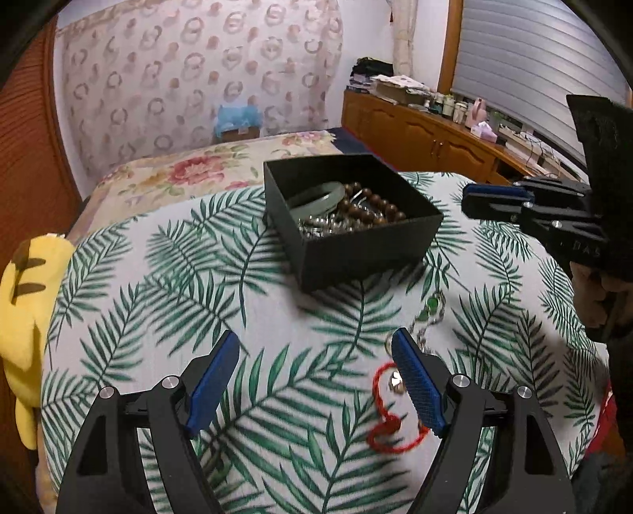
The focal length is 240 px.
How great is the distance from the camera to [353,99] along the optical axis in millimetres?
1746

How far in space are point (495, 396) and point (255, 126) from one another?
78.66 inches

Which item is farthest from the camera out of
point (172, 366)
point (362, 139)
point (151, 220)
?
point (362, 139)

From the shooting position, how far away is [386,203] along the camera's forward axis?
243mm

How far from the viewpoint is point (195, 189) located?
32.02 inches

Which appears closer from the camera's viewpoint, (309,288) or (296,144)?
(309,288)

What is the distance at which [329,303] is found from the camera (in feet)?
0.607

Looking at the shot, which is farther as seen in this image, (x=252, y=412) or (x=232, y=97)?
(x=232, y=97)

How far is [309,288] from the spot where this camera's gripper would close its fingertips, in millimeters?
60

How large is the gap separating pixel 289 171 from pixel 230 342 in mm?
189

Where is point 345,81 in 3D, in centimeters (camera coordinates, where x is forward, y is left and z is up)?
(173.1, -27.1, 171.9)

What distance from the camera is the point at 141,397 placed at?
2.44 inches

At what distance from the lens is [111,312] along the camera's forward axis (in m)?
0.156

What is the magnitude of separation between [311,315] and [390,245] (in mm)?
81

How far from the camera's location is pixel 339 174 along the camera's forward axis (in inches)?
10.12

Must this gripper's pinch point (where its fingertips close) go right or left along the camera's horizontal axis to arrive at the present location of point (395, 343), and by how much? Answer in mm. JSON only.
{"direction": "right", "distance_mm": 39}

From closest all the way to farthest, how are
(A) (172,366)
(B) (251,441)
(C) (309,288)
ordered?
1. (B) (251,441)
2. (A) (172,366)
3. (C) (309,288)

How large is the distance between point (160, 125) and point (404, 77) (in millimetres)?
1938

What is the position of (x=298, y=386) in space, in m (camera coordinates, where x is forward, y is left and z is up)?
(0.141, 0.011, -0.074)

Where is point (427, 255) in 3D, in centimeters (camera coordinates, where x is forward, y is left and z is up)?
(23.1, -11.5, 1.4)

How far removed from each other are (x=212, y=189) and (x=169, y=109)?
4.162ft

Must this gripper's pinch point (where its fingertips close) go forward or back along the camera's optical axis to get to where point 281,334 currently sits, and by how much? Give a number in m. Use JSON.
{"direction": "forward", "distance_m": 0.035}

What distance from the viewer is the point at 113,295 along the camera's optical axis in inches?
6.57

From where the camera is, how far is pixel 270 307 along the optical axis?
179mm

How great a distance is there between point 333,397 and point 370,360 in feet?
0.120

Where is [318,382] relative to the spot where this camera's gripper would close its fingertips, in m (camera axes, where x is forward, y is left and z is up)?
(0.013, -0.002, -0.037)

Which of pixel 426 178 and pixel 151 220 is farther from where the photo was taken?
pixel 426 178
